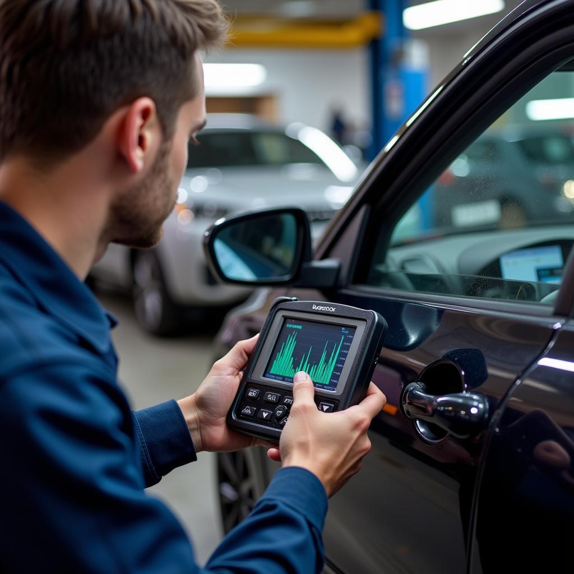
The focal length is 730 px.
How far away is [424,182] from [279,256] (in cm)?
51

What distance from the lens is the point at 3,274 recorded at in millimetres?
804

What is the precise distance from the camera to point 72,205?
88cm

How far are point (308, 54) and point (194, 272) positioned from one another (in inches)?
625

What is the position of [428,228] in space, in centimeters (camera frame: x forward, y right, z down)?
(205, 40, -17)

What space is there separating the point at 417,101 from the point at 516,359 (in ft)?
23.5

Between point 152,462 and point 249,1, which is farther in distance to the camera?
point 249,1

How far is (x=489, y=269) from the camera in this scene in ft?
4.33

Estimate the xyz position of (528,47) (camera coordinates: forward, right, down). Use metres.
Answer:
(1.14, 0.38, -0.37)

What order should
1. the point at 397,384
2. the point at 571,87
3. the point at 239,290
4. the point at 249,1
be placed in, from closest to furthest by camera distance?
the point at 397,384 → the point at 571,87 → the point at 239,290 → the point at 249,1

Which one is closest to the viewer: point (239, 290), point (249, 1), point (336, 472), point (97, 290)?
point (336, 472)

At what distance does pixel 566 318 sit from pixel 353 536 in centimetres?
58

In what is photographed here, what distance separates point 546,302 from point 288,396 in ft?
1.35

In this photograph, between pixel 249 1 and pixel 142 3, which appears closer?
pixel 142 3

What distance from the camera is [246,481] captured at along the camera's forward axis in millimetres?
1981

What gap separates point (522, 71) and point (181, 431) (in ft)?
2.70

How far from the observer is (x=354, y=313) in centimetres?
112

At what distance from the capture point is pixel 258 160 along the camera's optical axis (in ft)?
18.7

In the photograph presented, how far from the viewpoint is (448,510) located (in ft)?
3.35

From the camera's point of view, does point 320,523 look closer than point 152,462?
Yes

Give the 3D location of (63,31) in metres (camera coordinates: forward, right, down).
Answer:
(0.84, -0.26, -0.29)

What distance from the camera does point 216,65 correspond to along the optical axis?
18.3 meters

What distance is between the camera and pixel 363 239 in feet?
5.05
